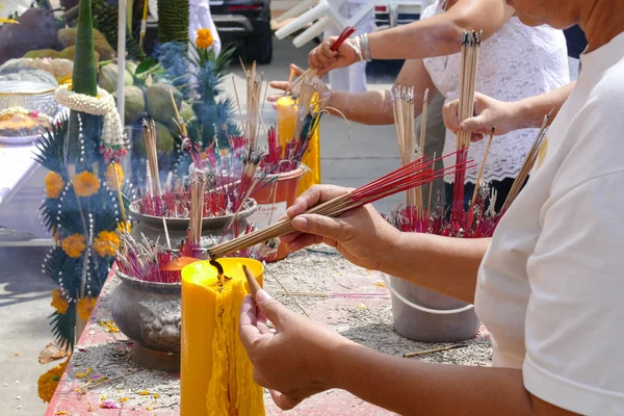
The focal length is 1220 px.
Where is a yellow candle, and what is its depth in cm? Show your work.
Location: (287, 137)
Edges: (282, 97), (315, 183)
Size in pixels = sqrt((315 - 282)**2 + (183 - 97)**2) = 92 px
Real size ~ 18.2 cm
Distance from the camera = focal length * real size / size in pixels = 1220 * 18.2 / 92 = 241.3 cm
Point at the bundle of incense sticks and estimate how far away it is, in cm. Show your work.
Location: (347, 201)
Edges: (210, 255), (470, 163)
Size in pixels = sqrt((470 - 210)**2 + (255 - 163)**2) = 276 px
Real size ~ 34.5 cm
Distance from the camera = focal length * real size / size in pixels = 1220 * 34.5 / 276 = 152.5 cm
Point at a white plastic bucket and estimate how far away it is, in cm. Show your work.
Location: (430, 314)
Edges: (384, 281), (476, 333)
Size in pixels = sqrt((476 - 384)**2 + (333 - 281)**2) = 106 px
Real size ~ 16.2 cm
Distance from the camera = focal length * real size / size in pixels = 1220 * 16.2 / 106 = 186.5 cm
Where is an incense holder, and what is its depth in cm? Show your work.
Location: (150, 320)
Edges: (118, 270), (170, 371)
Size in pixels = sqrt((170 - 118)**2 + (371 - 270)**2) = 114 px
Real size ~ 16.1 cm
Distance from the camera = focal length * real size / size in pixels = 1220 * 16.1 / 114 = 172.3 cm
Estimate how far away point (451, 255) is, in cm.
153.6
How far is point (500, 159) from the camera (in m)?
2.28
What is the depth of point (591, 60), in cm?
125.7
